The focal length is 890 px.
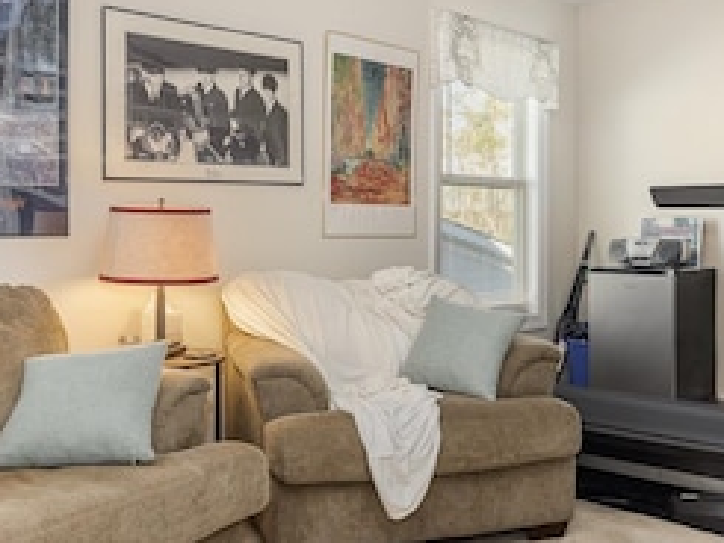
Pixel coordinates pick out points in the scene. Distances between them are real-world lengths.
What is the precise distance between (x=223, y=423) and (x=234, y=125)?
3.92 ft

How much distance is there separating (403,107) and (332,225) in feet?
2.48

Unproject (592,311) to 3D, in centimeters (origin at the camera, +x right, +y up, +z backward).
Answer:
(124, -21, -475)

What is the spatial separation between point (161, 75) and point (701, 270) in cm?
301

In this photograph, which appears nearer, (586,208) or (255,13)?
(255,13)

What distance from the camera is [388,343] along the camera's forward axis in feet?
11.3

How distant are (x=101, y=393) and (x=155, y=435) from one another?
19 cm

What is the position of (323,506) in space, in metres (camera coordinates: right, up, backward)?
(-0.11, -0.71, -2.74)

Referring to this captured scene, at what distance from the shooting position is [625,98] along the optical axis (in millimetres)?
5238

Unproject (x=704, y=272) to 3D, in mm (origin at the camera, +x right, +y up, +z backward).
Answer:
(1836, -2, -4712)

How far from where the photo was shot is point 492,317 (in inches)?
129

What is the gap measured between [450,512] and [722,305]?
2.69 metres

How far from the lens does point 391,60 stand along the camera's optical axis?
426cm

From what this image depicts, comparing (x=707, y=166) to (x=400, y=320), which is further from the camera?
(x=707, y=166)

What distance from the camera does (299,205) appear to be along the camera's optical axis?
389cm

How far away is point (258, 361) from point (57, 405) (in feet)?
2.36

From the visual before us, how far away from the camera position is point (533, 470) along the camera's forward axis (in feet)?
9.81

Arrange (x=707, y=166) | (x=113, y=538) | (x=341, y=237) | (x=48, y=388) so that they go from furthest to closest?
(x=707, y=166) > (x=341, y=237) > (x=48, y=388) > (x=113, y=538)

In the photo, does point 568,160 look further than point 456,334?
Yes

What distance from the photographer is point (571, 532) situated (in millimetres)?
3100

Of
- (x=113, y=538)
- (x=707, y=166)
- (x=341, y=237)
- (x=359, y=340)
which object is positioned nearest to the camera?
(x=113, y=538)

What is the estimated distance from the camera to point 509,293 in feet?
16.8

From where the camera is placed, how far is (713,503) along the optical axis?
3155 millimetres
